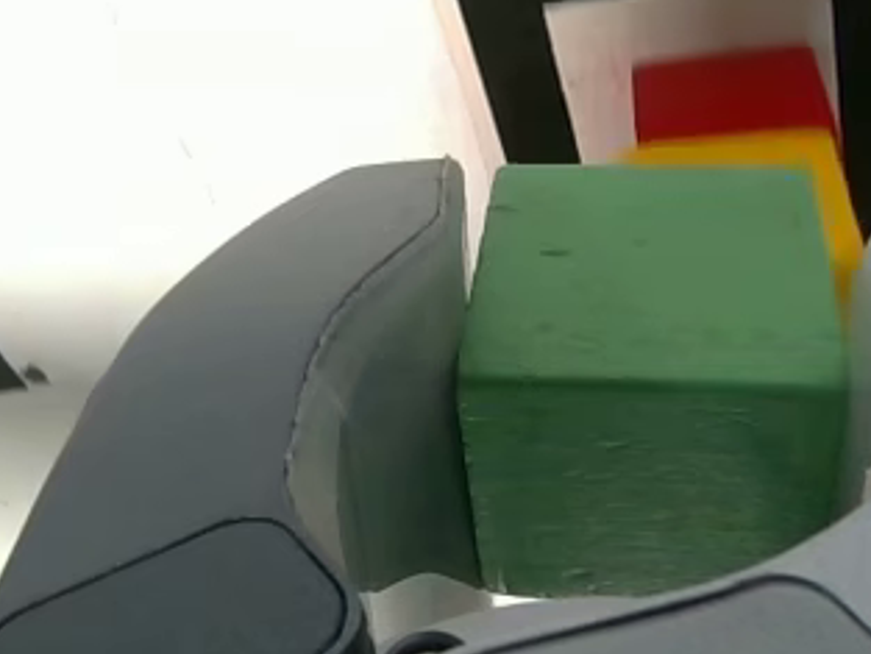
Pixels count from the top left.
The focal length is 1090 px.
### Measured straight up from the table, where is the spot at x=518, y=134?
Its height is 0.0 centimetres.

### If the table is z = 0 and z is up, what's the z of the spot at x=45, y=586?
Its height is 18.3 centimetres.

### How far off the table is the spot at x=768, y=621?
It's 18.8 centimetres up.

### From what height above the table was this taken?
The camera is at 22.2 centimetres.

